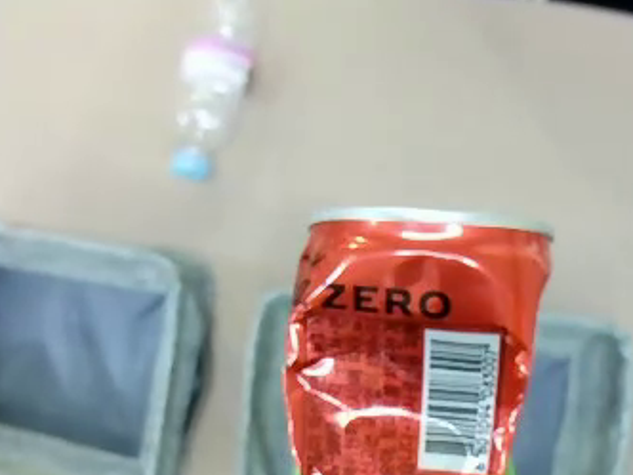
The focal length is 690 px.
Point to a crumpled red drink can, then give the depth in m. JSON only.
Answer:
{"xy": [420, 451], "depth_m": 0.109}

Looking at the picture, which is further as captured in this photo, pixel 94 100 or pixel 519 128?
pixel 94 100

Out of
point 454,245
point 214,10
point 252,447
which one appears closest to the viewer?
point 454,245

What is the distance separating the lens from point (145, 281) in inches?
24.16

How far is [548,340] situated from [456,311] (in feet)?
1.537

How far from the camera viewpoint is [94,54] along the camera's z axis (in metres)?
0.664

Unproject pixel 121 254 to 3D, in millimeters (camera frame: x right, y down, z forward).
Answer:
(-160, 12, 557)

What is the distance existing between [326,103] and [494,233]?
0.518 metres

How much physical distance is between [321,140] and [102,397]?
12.08 inches

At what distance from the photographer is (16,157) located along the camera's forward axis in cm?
66.9

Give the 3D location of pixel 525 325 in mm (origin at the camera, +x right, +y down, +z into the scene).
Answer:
(33, 14, 107)

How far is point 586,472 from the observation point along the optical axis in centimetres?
52.0

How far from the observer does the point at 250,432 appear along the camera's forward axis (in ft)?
1.690

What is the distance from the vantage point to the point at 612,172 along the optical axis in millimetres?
557

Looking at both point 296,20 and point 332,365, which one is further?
point 296,20

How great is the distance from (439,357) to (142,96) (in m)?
0.591

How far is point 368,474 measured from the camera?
4.33 inches

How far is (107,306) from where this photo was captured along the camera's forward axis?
62.3 cm
